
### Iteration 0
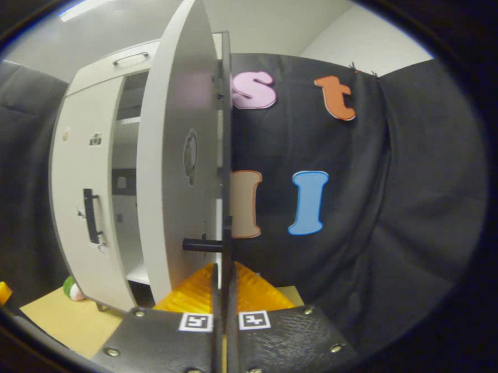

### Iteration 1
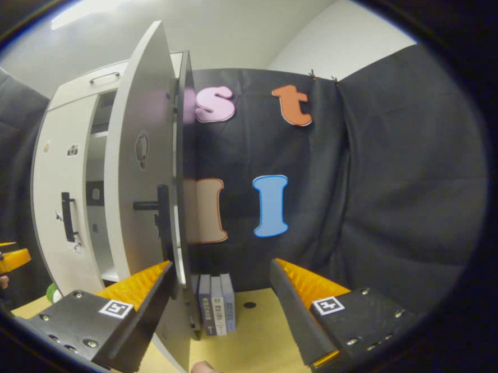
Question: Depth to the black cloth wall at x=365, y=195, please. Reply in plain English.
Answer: Looks like 0.705 metres.

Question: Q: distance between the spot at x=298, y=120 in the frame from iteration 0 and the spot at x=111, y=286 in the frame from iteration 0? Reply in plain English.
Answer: Roughly 0.874 metres.

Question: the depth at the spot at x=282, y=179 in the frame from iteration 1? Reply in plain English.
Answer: Maybe 0.782 metres.

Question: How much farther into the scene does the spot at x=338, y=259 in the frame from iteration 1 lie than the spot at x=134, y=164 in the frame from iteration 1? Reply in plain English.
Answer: By about 0.642 metres.

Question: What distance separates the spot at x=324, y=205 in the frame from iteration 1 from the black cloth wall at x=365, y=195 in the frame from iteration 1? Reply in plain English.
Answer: I get 0.212 metres.

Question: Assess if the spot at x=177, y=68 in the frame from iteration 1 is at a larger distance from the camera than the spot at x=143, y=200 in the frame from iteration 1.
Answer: Yes.

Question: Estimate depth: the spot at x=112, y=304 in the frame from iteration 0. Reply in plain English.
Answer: It's 0.260 metres away.

